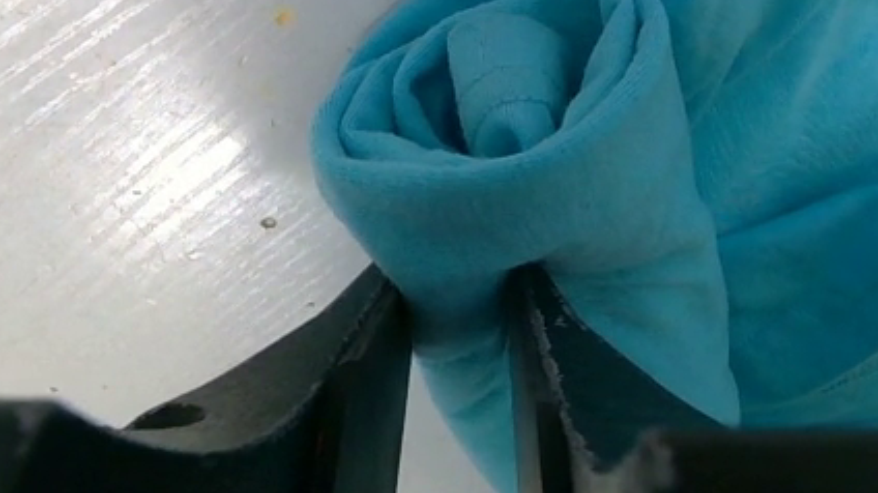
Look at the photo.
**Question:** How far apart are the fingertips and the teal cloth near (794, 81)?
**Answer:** 7.5 cm

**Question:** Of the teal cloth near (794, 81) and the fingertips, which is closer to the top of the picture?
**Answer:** the teal cloth near (794, 81)

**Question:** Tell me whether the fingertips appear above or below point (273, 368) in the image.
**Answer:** above

